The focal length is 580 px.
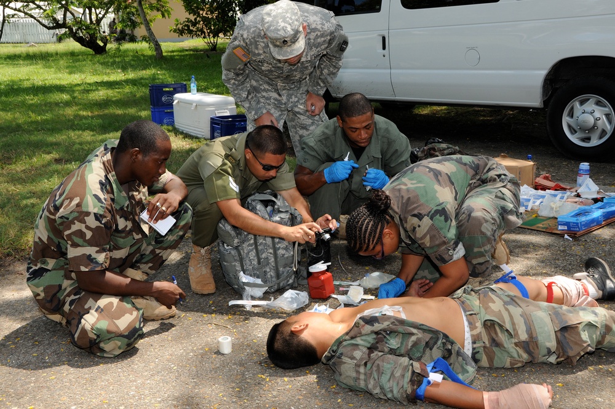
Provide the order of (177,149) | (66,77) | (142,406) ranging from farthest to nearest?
(66,77), (177,149), (142,406)

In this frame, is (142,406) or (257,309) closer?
(142,406)

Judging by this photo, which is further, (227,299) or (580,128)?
(580,128)

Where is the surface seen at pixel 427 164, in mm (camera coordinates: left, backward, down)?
(-674, -3262, -224)

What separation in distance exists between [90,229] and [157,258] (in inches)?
28.2

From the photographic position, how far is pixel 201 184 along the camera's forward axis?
153 inches

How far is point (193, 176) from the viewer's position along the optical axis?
3.93 meters

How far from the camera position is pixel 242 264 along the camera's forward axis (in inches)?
143

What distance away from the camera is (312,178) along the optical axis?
4.12 metres

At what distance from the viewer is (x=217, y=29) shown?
632 inches

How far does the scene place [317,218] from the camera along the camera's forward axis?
4219mm

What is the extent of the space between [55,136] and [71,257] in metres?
4.97

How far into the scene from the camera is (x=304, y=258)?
417cm

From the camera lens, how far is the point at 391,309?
282cm

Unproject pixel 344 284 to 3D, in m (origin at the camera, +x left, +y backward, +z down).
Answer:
(-0.24, -3.76, 0.52)

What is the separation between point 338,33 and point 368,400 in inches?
134

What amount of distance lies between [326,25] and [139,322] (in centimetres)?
308

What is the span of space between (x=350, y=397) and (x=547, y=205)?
274cm

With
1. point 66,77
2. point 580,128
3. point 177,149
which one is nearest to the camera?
point 580,128

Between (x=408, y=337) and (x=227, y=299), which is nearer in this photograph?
(x=408, y=337)

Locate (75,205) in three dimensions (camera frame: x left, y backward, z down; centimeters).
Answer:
(112, -282, 0)

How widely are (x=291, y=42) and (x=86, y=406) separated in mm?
3052

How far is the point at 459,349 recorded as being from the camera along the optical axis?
266cm
